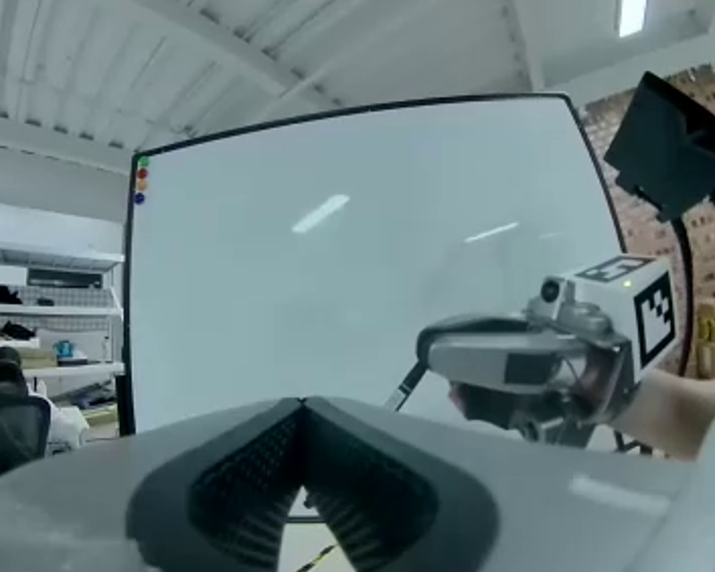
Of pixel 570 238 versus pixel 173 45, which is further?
pixel 173 45

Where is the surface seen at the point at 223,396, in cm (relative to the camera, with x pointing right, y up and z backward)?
(-25.8, -23.0, -56.7)

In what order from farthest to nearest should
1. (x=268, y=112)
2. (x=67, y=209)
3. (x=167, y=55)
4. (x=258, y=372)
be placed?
(x=67, y=209) > (x=268, y=112) > (x=167, y=55) > (x=258, y=372)

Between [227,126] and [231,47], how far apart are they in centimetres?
89.1

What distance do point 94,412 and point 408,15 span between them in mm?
3052

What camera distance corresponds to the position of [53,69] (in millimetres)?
975

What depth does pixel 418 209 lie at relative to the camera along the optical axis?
615 millimetres

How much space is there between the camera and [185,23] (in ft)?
3.233

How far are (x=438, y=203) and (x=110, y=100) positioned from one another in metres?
2.242

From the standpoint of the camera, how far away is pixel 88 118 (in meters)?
1.470

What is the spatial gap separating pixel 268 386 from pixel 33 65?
2.256 m

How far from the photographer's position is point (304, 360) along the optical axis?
22.93 inches

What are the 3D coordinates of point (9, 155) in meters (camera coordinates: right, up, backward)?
(-2.833, 1.010, -1.363)

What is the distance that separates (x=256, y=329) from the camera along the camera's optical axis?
58.3 centimetres

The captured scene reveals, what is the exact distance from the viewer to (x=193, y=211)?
0.596 metres

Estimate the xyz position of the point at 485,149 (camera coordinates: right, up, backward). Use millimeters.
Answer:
(291, 290, -632)

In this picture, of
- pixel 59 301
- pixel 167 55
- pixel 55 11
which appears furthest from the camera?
pixel 59 301

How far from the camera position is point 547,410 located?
209mm

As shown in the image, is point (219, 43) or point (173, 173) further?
point (219, 43)

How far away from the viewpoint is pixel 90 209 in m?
2.098

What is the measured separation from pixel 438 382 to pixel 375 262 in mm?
256

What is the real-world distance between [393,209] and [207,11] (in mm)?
1556

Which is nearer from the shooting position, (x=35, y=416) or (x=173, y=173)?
(x=173, y=173)
